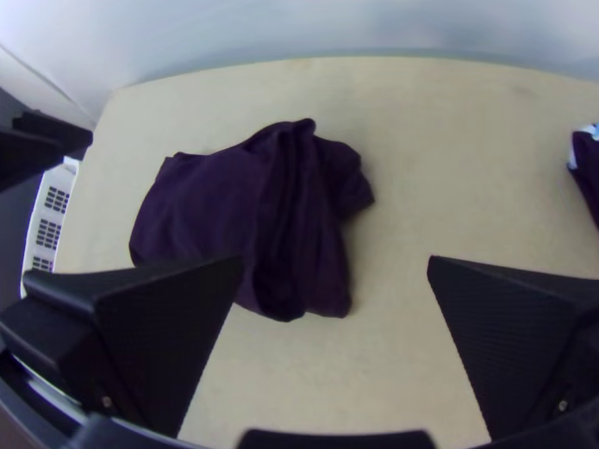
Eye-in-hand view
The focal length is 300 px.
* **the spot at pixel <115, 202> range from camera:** 484 millimetres
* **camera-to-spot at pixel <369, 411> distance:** 250 millimetres
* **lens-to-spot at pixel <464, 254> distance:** 249 millimetres
